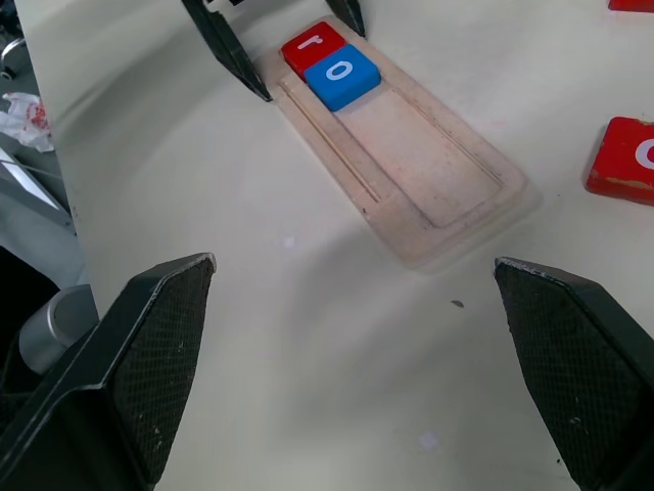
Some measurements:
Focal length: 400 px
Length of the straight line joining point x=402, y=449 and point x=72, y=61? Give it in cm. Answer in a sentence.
Measured point to point, point x=402, y=449 and point x=72, y=61 are 36.9 cm apart.
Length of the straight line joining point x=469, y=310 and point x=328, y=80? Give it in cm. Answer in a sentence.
Measured point to point, point x=469, y=310 and point x=328, y=80 are 13.8 cm apart.
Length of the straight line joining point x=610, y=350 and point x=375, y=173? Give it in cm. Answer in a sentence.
Measured point to point, point x=610, y=350 and point x=375, y=173 are 12.8 cm apart.
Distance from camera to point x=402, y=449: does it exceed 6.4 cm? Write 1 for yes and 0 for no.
1
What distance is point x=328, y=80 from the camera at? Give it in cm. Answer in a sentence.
In this image, the depth of point x=328, y=80 is roughly 21.0 cm.
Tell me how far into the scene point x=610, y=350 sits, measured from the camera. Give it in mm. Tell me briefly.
In camera coordinates, point x=610, y=350 has a depth of 62 mm.
